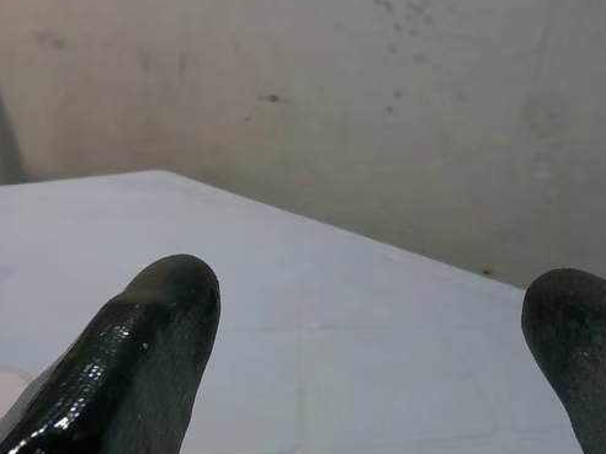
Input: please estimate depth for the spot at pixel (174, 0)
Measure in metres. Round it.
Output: I'd estimate 0.97 m.
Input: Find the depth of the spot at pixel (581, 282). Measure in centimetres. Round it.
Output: Roughly 8 cm.
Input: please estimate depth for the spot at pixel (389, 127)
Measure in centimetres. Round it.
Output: 79 cm, roughly.
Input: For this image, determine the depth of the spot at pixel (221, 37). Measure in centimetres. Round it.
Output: Estimated at 92 cm.
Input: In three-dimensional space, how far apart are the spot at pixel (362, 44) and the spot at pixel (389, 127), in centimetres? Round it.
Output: Approximately 14 cm.
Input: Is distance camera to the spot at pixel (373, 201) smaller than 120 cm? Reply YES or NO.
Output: YES.
